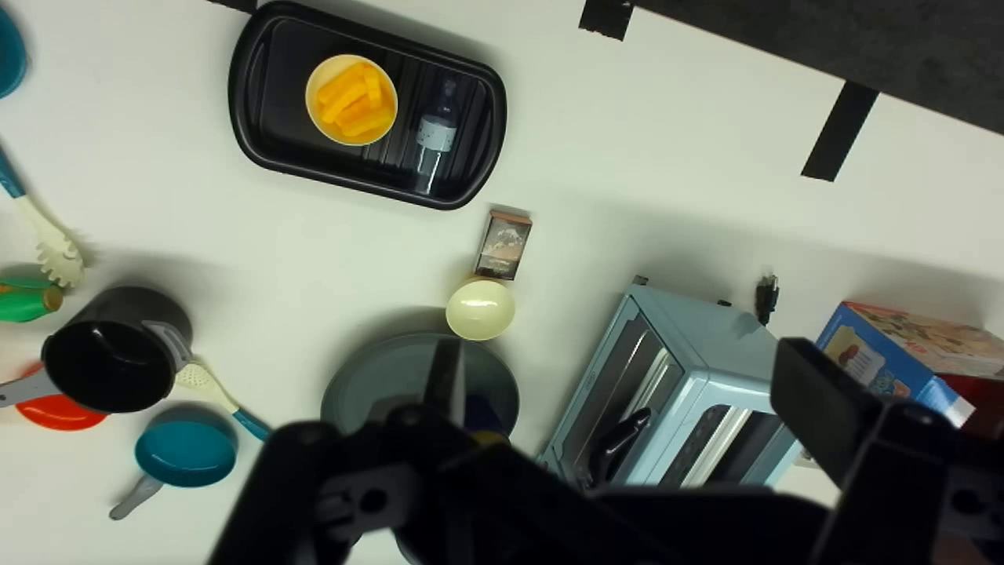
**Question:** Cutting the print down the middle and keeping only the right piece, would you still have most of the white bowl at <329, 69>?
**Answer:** no

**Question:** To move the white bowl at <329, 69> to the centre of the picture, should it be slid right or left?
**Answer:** right

